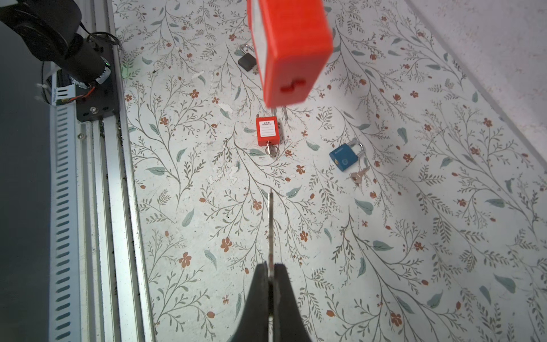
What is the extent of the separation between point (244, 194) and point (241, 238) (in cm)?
6.5

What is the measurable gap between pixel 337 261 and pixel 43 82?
0.641 metres

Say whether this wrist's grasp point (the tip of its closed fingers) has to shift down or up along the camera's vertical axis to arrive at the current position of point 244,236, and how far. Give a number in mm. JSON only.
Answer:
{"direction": "down", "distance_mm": 55}

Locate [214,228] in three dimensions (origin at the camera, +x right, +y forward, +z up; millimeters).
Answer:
(-92, 307, -95)

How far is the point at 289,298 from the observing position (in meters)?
0.071

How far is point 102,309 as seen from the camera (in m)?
0.268

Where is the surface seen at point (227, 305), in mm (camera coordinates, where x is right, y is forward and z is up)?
(-63, 274, -188)

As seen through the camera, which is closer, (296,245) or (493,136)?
(296,245)

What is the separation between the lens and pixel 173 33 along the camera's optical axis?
17.42 inches

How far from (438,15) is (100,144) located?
31.62 inches

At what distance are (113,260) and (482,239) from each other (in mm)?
586

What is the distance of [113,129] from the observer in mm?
358

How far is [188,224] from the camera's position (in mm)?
308

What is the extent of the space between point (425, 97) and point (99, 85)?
65.8 cm

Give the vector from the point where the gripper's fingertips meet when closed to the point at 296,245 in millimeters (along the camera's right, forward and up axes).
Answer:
(40, 207, -68)

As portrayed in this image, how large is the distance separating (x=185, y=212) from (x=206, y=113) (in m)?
0.179

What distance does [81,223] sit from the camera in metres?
0.302

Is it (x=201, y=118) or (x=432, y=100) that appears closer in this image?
(x=201, y=118)

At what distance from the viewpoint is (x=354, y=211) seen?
0.321m

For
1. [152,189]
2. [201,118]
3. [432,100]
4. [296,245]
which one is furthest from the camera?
[432,100]

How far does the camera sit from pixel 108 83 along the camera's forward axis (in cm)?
37.8

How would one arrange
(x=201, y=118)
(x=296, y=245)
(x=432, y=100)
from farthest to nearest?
1. (x=432, y=100)
2. (x=201, y=118)
3. (x=296, y=245)

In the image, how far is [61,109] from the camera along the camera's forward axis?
367mm

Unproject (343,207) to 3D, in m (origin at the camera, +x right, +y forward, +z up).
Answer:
(0.120, 0.322, -0.066)

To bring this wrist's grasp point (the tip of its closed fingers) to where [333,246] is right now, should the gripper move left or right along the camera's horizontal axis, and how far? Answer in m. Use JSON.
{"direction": "right", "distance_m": 0.098}

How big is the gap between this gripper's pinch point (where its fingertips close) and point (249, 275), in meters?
0.222

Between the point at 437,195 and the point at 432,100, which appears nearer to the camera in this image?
the point at 437,195
